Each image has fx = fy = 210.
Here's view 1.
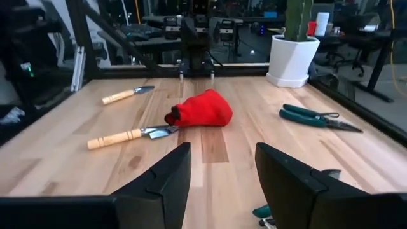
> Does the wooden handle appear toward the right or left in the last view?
left
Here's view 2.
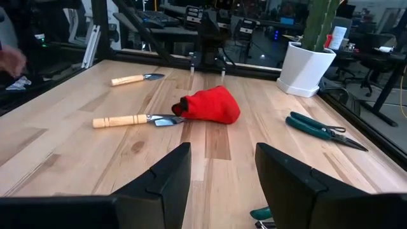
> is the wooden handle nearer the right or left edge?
left
